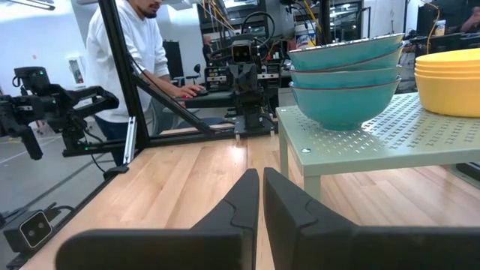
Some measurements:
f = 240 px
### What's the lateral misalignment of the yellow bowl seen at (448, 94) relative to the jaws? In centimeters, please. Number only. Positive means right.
22.5

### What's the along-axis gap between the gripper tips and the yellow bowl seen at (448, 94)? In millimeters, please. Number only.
173

